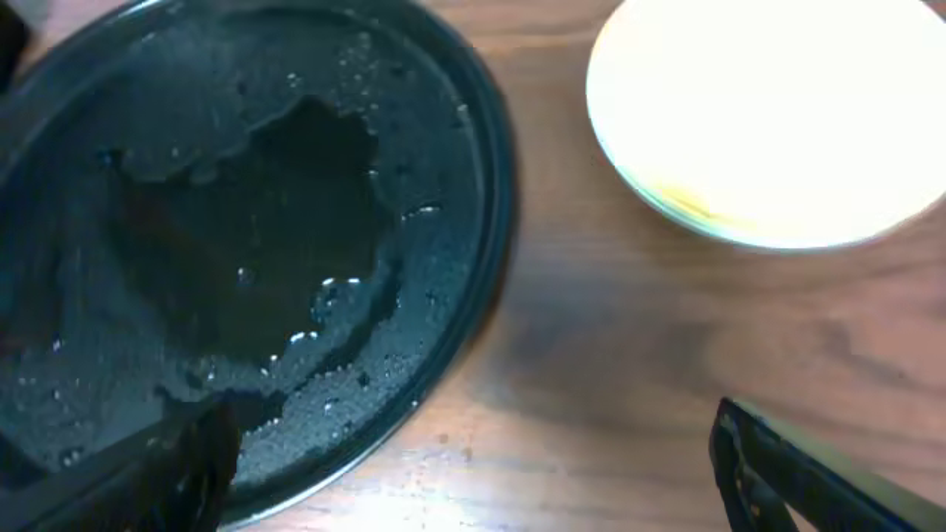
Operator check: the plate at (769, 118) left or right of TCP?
right
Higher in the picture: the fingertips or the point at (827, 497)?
the fingertips
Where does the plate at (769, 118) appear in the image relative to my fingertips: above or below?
above
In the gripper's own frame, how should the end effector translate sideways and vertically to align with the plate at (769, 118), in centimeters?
right 16.6, then up 3.5
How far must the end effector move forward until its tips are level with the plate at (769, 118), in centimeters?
20.4
